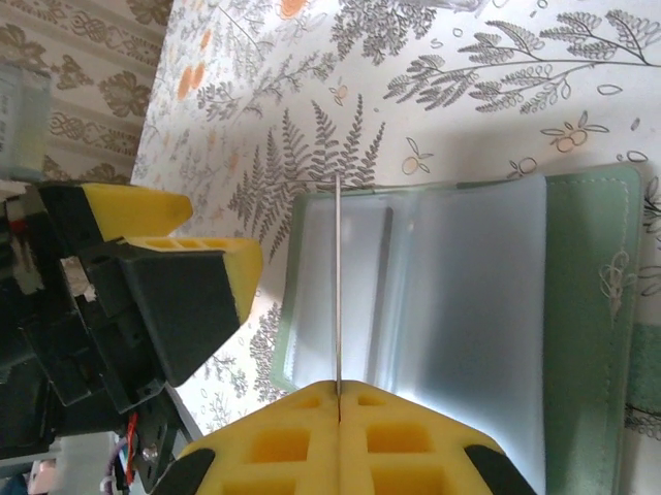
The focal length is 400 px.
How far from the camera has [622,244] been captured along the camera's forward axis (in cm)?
11.1

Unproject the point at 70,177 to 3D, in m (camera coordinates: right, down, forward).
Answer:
(-0.387, -0.102, 0.588)

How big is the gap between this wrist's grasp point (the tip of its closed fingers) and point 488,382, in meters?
0.064

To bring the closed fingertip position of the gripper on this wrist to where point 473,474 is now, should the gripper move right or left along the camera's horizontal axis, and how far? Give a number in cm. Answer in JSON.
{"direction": "right", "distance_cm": 1.8}

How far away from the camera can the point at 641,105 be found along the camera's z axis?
11.3 centimetres

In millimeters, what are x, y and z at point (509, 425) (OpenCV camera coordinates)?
(55, 56, 125)

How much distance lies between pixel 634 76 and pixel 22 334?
23.0cm

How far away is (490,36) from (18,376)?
0.381m

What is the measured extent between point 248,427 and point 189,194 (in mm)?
340

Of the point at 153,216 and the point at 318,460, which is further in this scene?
the point at 153,216

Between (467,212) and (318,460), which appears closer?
(318,460)

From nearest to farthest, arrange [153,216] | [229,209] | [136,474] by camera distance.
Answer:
1. [153,216]
2. [229,209]
3. [136,474]

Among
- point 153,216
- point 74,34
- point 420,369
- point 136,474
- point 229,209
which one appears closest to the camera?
point 420,369

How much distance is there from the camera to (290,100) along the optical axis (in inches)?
10.35

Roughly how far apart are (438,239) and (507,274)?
0.102 ft

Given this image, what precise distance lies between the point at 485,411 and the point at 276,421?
0.088 metres

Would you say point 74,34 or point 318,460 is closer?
point 318,460

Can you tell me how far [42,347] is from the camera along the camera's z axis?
14.7 centimetres

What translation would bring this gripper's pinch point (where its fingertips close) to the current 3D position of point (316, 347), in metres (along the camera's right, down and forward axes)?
(-0.010, 0.015, 0.110)

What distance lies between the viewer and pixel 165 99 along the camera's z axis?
19.52 inches

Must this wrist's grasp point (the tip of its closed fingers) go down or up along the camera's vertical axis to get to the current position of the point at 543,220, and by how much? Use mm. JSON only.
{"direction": "up", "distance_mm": 44}

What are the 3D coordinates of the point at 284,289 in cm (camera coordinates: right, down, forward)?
(-2.8, 2.4, 23.4)

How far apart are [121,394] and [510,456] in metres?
0.139

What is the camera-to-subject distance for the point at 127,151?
0.623m

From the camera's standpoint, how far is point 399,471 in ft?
0.191

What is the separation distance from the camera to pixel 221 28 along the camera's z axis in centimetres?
38.4

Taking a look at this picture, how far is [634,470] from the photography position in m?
0.102
